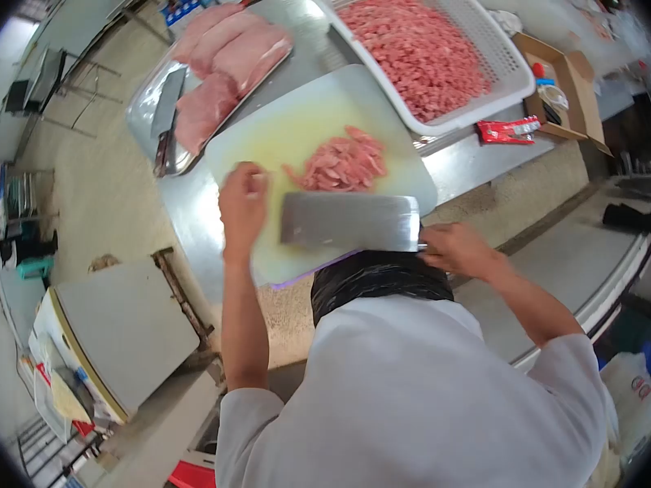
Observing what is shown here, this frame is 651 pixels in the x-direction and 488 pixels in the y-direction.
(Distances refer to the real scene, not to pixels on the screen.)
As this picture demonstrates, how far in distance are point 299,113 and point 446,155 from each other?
315 millimetres

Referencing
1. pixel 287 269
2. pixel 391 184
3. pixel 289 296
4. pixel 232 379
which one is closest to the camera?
pixel 232 379

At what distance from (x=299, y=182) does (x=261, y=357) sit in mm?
324

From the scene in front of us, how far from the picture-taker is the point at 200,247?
56.3 cm

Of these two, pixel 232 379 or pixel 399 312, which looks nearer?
pixel 399 312

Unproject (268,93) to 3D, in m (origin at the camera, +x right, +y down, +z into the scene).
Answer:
(-0.126, -0.337, 0.475)

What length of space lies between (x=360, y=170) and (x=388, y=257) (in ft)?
0.818

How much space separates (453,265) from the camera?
344mm

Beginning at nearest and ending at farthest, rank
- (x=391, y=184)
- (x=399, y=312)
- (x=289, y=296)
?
1. (x=399, y=312)
2. (x=391, y=184)
3. (x=289, y=296)

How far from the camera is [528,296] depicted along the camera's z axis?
283 millimetres

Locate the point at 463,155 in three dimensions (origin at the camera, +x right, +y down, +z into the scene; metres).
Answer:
(0.299, -0.189, 0.456)

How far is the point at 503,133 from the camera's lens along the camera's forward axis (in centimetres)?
41.9

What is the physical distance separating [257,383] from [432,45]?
2.323ft

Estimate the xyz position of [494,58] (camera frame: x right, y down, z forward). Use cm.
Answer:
(37.8, -40.8, 34.0)

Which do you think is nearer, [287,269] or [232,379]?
[232,379]

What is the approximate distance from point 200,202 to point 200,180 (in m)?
0.054

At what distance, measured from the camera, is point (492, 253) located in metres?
0.316

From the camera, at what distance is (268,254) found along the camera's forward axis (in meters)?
0.512

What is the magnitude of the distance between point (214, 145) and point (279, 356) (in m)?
1.508

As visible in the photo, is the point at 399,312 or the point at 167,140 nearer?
the point at 399,312

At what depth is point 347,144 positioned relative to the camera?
17.03 inches

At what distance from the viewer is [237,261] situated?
1.135 ft

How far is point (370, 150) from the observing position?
42.8 centimetres
